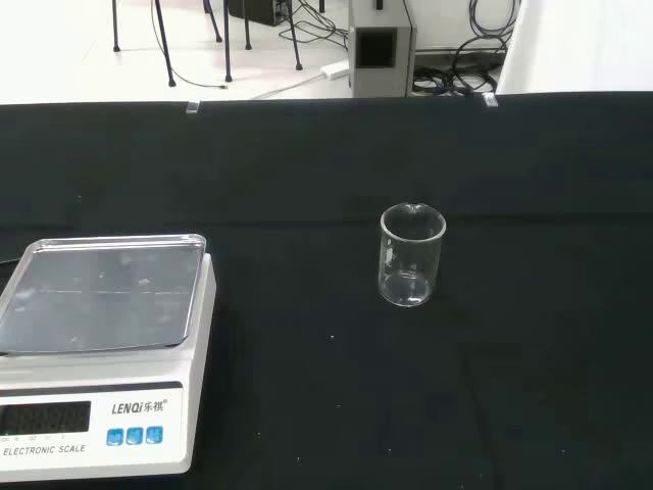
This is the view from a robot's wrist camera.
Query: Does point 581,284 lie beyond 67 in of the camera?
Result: No.
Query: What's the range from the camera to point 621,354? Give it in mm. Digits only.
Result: 641
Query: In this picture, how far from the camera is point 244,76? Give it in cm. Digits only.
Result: 265.8
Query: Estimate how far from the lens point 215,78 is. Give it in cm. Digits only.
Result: 265.7
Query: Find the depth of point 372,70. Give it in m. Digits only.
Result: 2.133
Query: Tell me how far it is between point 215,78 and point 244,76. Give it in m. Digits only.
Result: 0.121
